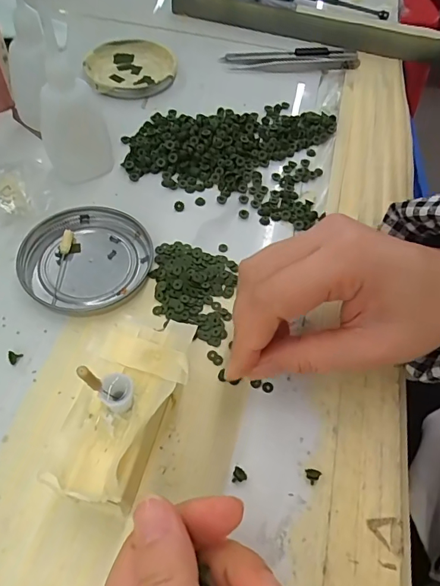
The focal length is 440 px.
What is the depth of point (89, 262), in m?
0.268
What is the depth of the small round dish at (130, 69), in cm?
39.0
